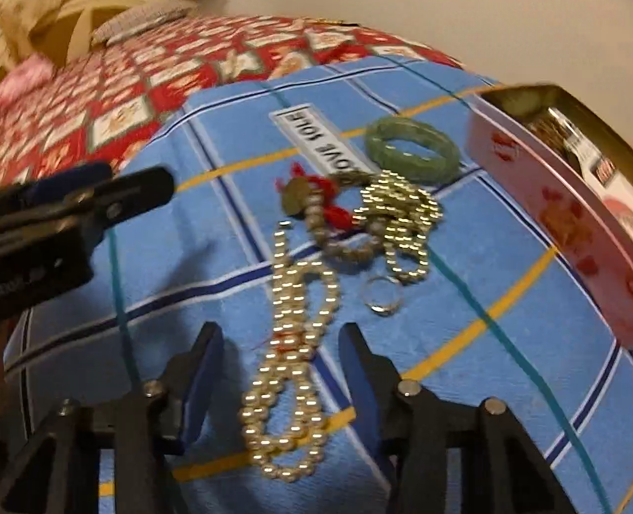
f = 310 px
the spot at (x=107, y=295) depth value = 12.7 cm
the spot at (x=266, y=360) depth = 11.3 cm
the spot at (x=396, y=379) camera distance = 8.4 cm
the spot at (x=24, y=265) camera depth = 5.1 cm
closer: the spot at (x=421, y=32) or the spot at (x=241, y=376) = the spot at (x=241, y=376)
